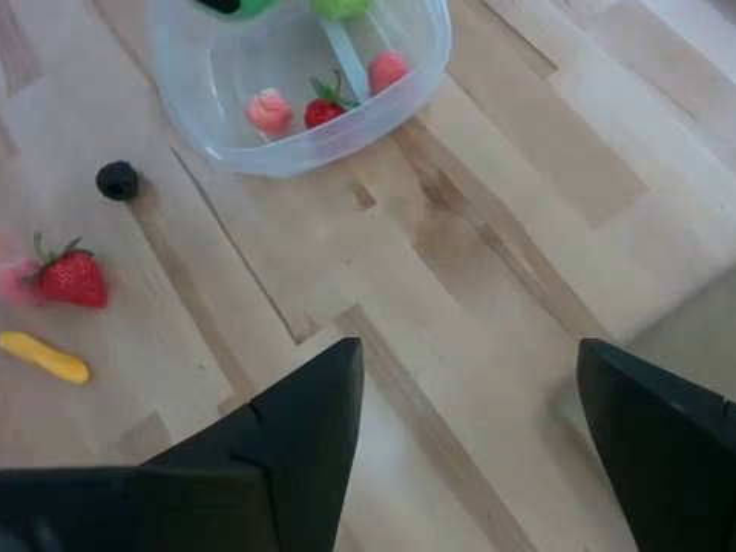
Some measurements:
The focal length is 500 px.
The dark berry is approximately 2.4 cm in width.
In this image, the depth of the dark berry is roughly 31.2 cm.
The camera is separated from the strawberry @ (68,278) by 28.7 cm.
